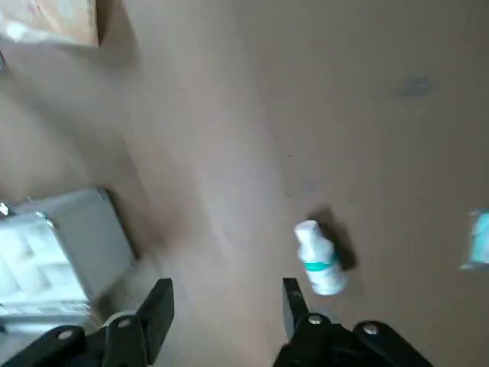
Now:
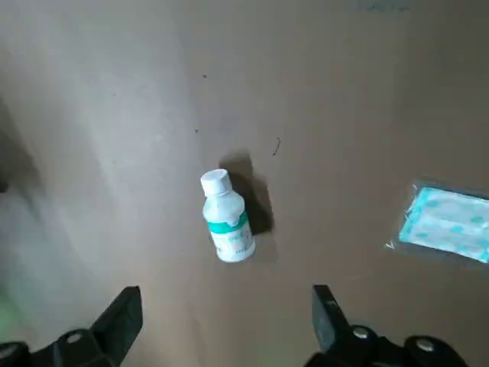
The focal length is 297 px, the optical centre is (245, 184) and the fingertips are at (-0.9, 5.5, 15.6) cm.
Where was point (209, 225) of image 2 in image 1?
[304, 265]
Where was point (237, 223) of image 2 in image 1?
[329, 262]
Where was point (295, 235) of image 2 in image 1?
[378, 268]
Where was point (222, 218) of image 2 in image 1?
[316, 258]
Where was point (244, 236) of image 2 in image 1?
[337, 272]
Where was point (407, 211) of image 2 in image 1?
[471, 235]
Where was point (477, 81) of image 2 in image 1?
out of view
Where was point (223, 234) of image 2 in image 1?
[318, 271]
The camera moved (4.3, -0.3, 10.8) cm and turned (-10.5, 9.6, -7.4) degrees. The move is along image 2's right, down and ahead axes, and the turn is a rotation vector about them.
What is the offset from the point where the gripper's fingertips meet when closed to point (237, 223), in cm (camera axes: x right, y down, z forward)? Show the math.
In image 1: (329, 262)
Lens distortion: small
Without the rotation = (329, 262) rotated by (10.5, -9.6, 7.4) degrees = (269, 211)
Shift in x = 269 - 237 = 32 px
Pixels from centre = 269 - 245 = 24 px
Depth = (focal length · move right - pixels from centre · move ahead) / shift = (297 · 4.3 - 24 · 10.8) / 32 = (1277.1 - 259.2) / 32 = 1017.9 / 32 = 31.8 cm
Right of the camera = (x - centre x) · depth / focal length = (237 - 245) · 31.8 / 297 = -0.9 cm
Down from the camera = (y - centre y) · depth / focal length = (223 - 184) · 31.8 / 297 = 4.2 cm
Offset = (right, down, depth) - fingertips = (-0.9, 4.2, 31.8) - (-0.9, 5.5, 15.6) = (0.0, -1.3, 16.2) cm
Would the fingertips close on that exact spot? no
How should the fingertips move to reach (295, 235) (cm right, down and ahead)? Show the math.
In image 1: (378, 268)
Lens distortion: small, but there's too little parallax to triangulate reliably
Estimated depth ≈ 34.6 cm
Right of the camera = (x - centre x) · depth / focal length = (295 - 245) · 34.6 / 297 = 5.8 cm
Down from the camera = (y - centre y) · depth / focal length = (235 - 184) · 34.6 / 297 = 5.9 cm
Offset = (right, down, depth) - fingertips = (5.8, 5.9, 34.6) - (-0.9, 5.5, 15.6) = (6.7, 0.4, 19.0) cm
Would the fingertips close on that exact spot? no
